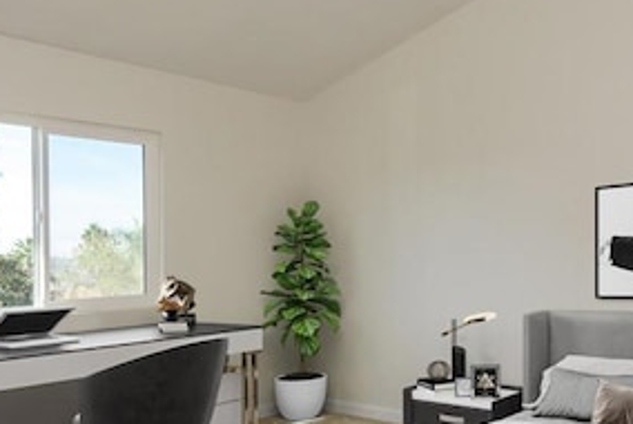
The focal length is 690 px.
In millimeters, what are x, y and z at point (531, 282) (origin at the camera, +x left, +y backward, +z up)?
(-1431, -4377, -462)

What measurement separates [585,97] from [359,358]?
2635mm

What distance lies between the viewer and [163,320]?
15.0ft

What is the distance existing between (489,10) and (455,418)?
109 inches

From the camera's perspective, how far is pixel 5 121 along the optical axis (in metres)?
4.45

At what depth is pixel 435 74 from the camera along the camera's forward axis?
5046 millimetres

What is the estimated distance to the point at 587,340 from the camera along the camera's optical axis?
12.7ft

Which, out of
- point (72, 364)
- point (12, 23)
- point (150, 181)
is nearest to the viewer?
point (72, 364)

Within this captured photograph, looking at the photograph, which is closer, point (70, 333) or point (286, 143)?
point (70, 333)

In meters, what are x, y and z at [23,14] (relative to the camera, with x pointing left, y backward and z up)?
(1.56, -4.23, 1.06)

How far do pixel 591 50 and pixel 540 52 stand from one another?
358 mm

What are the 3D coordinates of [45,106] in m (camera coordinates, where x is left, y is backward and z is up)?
(1.57, -4.55, 0.61)

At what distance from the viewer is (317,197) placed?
5.89 m

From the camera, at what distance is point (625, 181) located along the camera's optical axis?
3.97m

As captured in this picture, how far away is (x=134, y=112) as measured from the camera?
4.96 meters

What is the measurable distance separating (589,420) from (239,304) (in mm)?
2963

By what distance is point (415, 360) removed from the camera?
5044 mm

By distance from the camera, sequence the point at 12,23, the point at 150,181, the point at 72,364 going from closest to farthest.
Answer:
the point at 72,364 → the point at 12,23 → the point at 150,181

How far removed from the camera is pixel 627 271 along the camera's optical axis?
389 cm

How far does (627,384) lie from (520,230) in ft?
4.75

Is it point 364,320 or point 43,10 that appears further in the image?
point 364,320

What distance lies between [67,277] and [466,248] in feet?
8.51

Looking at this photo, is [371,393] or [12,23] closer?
[12,23]
